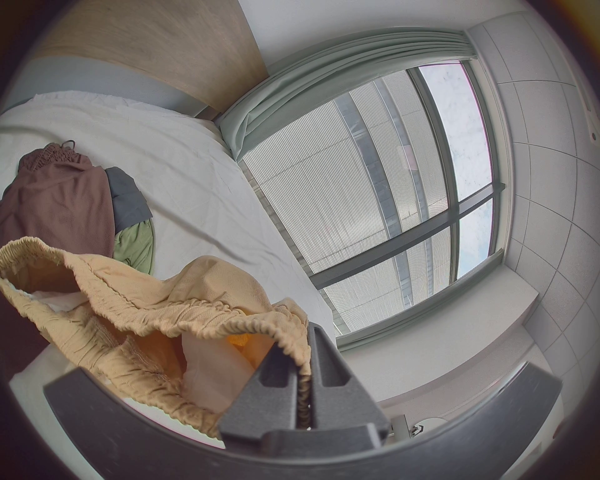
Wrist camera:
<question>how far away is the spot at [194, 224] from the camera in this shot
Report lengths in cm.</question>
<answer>44.8 cm.</answer>
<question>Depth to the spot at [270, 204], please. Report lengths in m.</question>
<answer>1.222 m.</answer>
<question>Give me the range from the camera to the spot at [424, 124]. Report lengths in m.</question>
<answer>0.950 m.</answer>
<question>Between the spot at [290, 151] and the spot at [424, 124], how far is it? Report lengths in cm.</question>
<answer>116.2 cm.</answer>
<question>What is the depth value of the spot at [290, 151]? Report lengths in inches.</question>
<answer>41.3 in.</answer>
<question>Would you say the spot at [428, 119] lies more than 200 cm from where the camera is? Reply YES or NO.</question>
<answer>NO.</answer>
